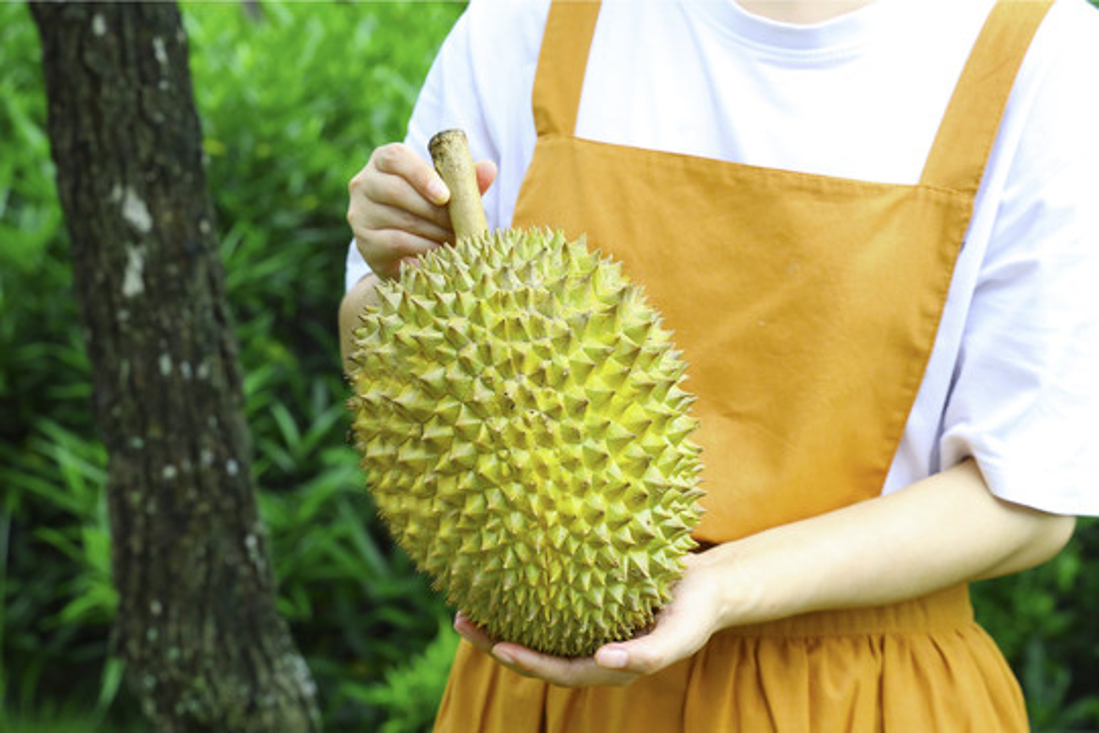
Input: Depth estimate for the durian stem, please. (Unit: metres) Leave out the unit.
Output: 1.26
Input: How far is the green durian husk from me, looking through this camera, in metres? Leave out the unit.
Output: 1.18
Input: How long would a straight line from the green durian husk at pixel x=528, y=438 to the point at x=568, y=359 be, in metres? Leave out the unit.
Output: 0.05
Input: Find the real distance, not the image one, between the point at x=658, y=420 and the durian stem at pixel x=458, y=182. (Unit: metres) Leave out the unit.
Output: 0.20
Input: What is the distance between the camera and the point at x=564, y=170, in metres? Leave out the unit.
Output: 1.38
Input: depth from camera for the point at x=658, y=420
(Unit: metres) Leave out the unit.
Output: 1.21
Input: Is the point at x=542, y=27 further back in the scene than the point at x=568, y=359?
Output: yes
